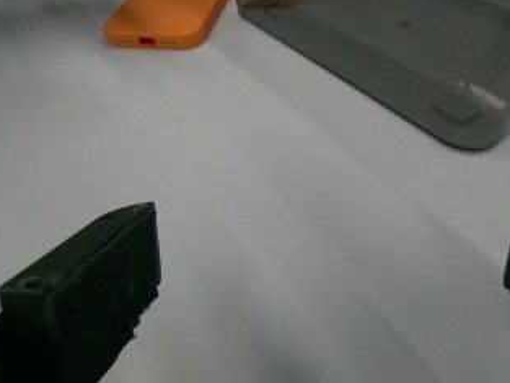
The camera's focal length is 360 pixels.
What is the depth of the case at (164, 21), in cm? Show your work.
Actual size ~ 8.1 cm
Endpoints: (106, 21), (215, 21)
Size in pixels = 215 - 106 = 109 px
Depth = focal length * actual size / size in pixels = 360 * 8.1 / 109 = 26.8 cm
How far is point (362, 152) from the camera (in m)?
0.184
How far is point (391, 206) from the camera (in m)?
0.162
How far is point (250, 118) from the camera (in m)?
0.204
